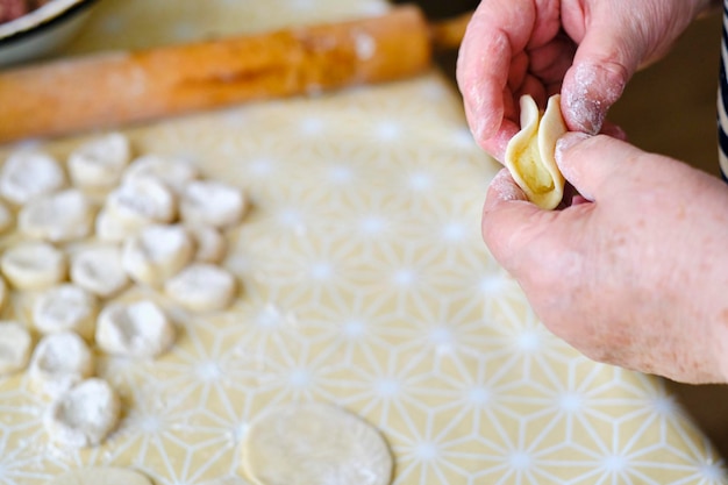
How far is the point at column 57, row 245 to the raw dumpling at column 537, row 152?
About 32.3 centimeters
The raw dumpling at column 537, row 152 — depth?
About 64.1 centimeters
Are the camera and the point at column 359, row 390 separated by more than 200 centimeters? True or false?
False
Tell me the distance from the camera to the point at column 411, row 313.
About 76.1 centimeters
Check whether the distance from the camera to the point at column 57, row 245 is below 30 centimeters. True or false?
False
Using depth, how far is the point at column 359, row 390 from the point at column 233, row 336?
About 8.4 centimeters
